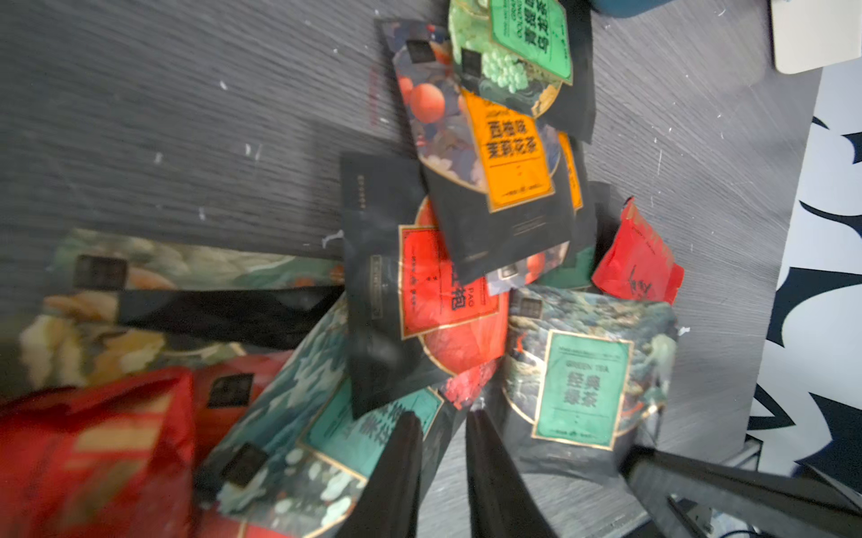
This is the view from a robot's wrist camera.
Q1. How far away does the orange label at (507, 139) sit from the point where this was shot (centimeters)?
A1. 11.7

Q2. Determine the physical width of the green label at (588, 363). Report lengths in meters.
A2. 0.034

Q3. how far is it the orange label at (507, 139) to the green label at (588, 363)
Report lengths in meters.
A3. 0.094

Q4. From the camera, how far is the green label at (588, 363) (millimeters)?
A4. 129

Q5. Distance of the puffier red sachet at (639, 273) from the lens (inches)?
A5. 7.7

